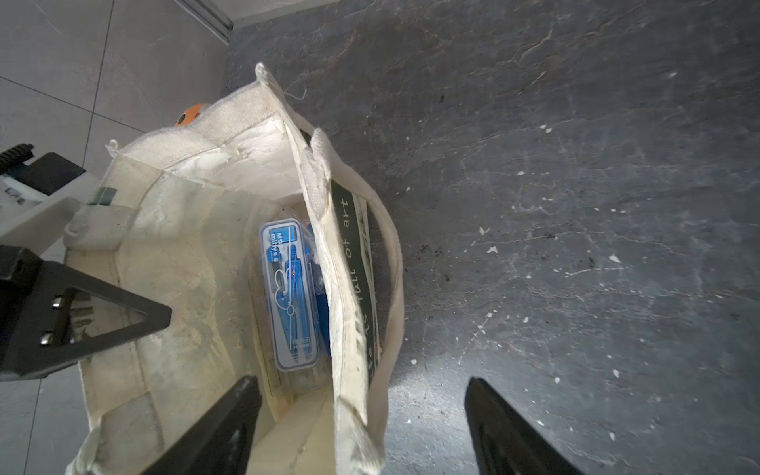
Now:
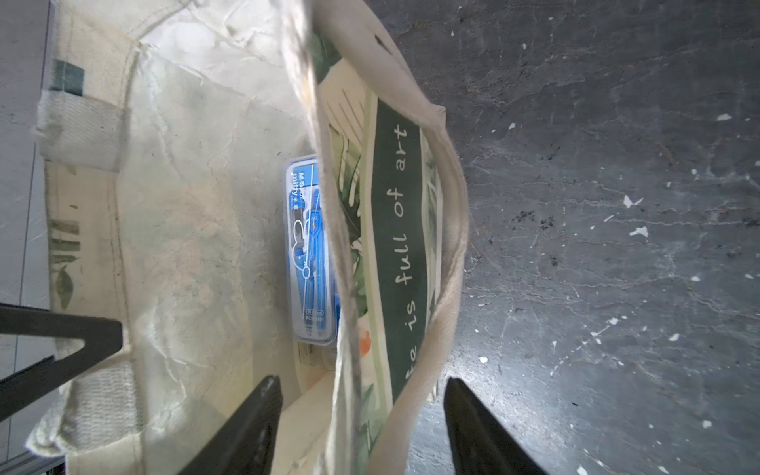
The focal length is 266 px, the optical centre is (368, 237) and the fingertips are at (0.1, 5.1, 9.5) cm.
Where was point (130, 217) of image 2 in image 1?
[129, 280]
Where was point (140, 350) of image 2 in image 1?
[153, 383]
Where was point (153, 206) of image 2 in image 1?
[146, 270]
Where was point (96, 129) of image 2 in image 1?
[112, 225]
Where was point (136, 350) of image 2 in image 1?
[149, 384]
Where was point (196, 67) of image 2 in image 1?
[202, 176]
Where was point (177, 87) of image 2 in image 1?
[180, 192]
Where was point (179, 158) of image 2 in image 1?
[165, 235]
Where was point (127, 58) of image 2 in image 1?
[151, 180]
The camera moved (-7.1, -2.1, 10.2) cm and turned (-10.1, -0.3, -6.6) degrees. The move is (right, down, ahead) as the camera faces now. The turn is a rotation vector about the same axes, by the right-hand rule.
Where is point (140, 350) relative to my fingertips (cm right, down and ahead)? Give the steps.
Same point in image 1: (153, 383)
Lens distortion: small, but non-square pixels can throw off triangulation
Depth: about 16.3 cm
Right of the camera: about -13.9 cm
Down from the camera: about 6.4 cm
From the fingertips = (right, down, depth) - fingertips = (-13.9, 6.4, 16.3) - (0.1, 5.1, 9.5) = (-14.0, 1.3, 6.8) cm
Would closing now pinch that exact spot? no
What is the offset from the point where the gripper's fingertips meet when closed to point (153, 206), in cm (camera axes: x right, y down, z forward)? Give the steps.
Same point in image 1: (146, 270)
Lens distortion: small, but non-square pixels can throw off triangulation
Depth: about 18.4 cm
Right of the camera: about -14.8 cm
Down from the camera: about -2.0 cm
From the fingertips = (right, down, depth) - fingertips = (-14.8, -2.0, 18.4) - (0.1, 5.1, 9.5) = (-14.9, -7.1, 8.9) cm
Would closing now pinch that exact spot? no
